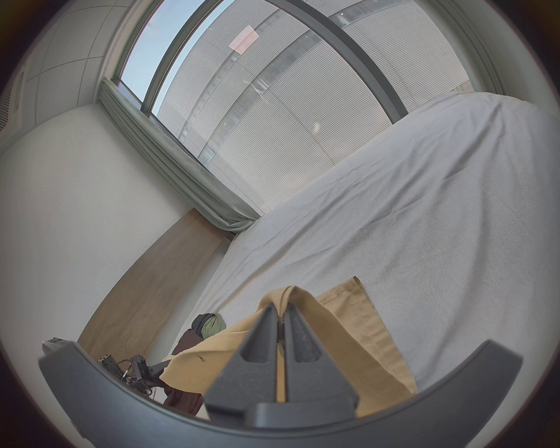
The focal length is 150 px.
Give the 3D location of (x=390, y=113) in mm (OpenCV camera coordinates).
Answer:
(691, -686, 671)

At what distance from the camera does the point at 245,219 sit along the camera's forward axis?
1308 millimetres

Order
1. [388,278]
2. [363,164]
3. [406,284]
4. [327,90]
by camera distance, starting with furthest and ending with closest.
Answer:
[327,90]
[363,164]
[388,278]
[406,284]

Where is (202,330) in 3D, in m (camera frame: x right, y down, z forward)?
(-0.284, 0.392, 0.454)

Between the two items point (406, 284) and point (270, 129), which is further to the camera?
point (270, 129)

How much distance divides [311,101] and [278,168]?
53.0 cm

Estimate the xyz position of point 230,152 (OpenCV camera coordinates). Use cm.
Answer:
(-39.7, -58.3, 112.6)

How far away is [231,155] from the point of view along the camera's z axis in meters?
1.141

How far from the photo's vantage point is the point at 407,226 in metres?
0.248

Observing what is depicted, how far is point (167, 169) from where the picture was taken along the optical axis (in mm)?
1070

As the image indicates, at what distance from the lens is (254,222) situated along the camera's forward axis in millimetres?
1283

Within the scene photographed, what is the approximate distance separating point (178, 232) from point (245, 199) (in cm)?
62.8

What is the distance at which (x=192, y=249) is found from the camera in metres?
1.073

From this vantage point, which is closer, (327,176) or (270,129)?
(327,176)

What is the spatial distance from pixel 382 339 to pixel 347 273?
0.148m

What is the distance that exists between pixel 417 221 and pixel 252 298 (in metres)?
0.502

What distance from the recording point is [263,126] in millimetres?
969

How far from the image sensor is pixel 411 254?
20.7cm

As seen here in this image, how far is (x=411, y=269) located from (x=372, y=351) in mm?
141

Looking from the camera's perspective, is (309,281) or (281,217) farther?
(281,217)

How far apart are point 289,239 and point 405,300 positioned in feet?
1.431

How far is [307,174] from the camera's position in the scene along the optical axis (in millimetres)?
1098

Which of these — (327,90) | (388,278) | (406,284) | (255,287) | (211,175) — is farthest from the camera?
(211,175)
